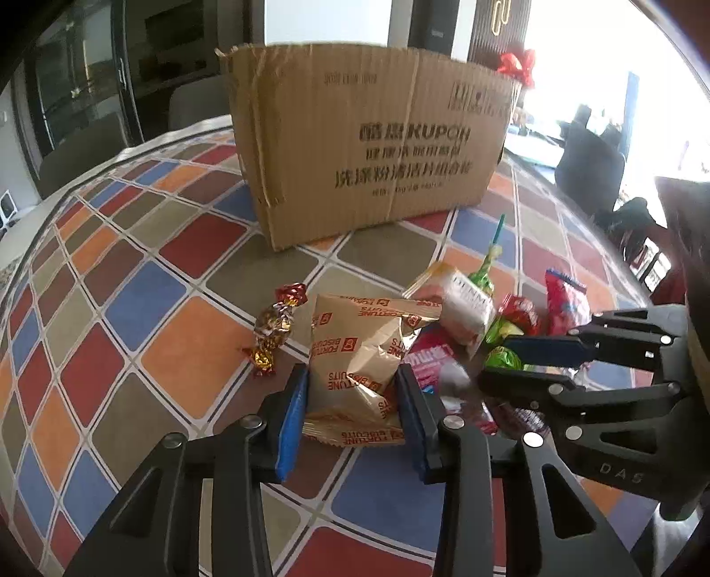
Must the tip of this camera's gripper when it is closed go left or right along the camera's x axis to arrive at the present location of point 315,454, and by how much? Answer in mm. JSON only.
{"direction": "left", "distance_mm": 18}

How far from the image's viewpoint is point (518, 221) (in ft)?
0.869

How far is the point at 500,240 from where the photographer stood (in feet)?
0.781

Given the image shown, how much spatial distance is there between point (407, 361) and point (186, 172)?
36.8 centimetres

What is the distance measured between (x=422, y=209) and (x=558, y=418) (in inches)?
7.99

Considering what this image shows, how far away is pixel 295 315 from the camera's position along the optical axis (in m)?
0.174

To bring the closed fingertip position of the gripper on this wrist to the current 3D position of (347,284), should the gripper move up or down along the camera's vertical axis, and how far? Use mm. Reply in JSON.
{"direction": "up", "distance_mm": 47}

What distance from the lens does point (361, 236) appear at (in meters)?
0.223

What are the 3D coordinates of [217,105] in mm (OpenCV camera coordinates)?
(-318, -465, 463)

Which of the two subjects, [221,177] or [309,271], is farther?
[221,177]

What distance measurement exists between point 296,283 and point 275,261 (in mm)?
28

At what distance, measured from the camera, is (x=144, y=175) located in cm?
30.5

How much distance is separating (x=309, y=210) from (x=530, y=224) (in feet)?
0.845

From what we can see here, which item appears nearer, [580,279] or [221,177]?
[580,279]

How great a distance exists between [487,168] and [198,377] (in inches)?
11.66

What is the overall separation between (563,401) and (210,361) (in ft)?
0.615

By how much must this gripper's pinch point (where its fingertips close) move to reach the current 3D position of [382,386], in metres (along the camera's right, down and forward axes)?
(0.013, 0.000, -0.023)

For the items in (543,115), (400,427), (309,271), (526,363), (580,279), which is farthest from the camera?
(543,115)

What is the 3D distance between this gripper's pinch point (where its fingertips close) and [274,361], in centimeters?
5.1

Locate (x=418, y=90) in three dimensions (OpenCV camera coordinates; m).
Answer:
(0.043, -0.137, 0.134)

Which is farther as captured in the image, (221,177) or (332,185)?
(221,177)

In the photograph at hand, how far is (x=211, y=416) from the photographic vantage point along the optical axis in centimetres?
13.0

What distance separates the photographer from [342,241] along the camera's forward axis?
0.218 metres

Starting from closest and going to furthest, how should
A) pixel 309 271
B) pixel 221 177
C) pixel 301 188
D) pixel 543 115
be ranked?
pixel 301 188
pixel 309 271
pixel 221 177
pixel 543 115

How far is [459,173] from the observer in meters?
0.213

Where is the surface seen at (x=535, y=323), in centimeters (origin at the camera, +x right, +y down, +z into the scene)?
(13.2, 1.5, 16.4)

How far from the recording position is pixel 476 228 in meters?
0.245
